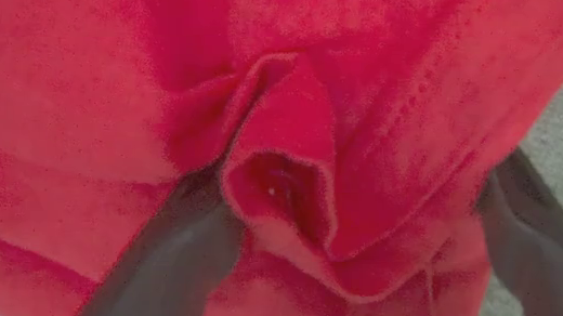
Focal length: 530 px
distance from camera to the spot at pixel 484,231 (m): 0.09
d(the spot at pixel 196,77, the spot at pixel 322,132) (m): 0.03
lens-to-spot at pixel 290,53 distance (m): 0.09
